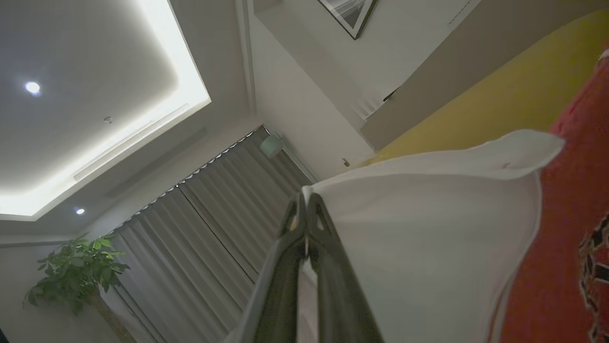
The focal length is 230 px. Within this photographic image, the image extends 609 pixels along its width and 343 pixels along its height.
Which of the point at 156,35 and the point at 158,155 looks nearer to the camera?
the point at 156,35

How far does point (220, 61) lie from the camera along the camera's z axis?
2354 mm

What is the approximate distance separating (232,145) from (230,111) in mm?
509

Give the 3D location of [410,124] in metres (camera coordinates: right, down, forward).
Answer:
(0.608, -0.324, 1.318)

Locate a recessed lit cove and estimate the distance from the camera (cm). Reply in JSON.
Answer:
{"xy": [97, 147], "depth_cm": 231.6}

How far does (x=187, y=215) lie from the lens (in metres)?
3.230

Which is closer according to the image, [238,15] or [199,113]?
[238,15]

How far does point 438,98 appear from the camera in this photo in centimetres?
107.9

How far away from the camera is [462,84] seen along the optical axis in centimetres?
95.1

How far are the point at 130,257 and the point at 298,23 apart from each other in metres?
3.434

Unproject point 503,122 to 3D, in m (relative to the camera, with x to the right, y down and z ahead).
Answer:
(0.550, -0.161, 0.620)

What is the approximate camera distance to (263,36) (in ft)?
6.343

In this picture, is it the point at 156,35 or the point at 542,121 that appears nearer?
the point at 542,121

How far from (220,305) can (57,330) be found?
5.302 feet

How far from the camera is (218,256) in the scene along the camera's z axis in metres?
3.184

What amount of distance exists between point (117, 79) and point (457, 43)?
2436 mm

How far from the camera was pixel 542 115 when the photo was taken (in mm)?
532

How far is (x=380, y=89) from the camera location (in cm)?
167.1
